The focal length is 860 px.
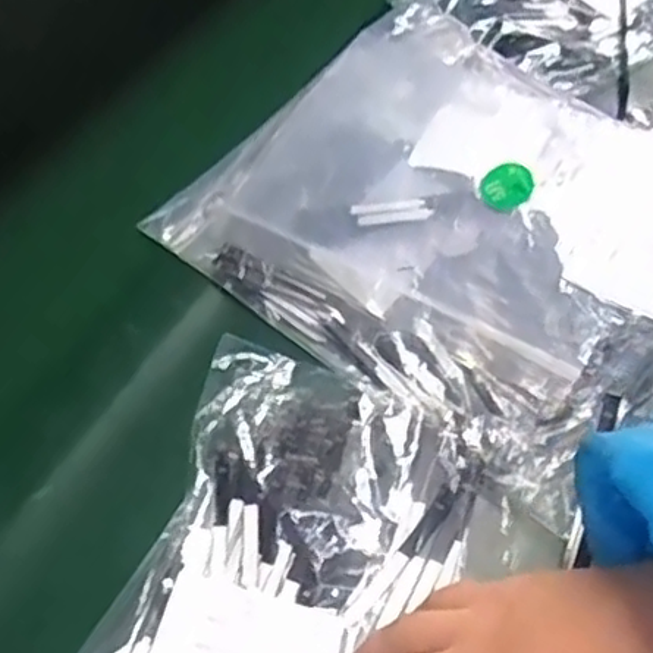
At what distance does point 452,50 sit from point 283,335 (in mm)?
199

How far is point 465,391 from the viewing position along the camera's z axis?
15.56 inches

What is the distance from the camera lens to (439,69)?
1.599ft

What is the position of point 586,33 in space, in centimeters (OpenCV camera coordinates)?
(16.7, -18.6, 58.1)

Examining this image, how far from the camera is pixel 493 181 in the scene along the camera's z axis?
1.379 ft

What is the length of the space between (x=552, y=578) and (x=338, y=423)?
0.407 ft

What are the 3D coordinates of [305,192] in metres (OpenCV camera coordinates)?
(-0.011, -0.067, 0.452)

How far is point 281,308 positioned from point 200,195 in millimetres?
88

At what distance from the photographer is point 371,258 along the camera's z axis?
428 mm

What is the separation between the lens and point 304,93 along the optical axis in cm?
49.1

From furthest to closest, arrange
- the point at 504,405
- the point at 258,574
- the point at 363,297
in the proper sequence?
the point at 363,297 → the point at 504,405 → the point at 258,574

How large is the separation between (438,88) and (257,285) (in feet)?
0.486

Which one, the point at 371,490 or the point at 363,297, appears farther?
the point at 363,297

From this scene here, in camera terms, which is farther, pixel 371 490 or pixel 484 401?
pixel 484 401

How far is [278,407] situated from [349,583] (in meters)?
0.086

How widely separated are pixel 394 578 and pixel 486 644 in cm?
7.2

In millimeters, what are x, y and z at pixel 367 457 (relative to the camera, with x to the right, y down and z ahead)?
(17, 56, 360)

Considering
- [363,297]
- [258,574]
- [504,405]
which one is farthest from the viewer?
[363,297]

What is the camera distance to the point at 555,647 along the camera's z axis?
0.850 ft

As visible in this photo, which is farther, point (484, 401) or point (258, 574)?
point (484, 401)

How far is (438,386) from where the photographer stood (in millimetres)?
399

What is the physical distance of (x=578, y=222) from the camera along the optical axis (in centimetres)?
40.0

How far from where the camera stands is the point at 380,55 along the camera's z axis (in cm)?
50.0
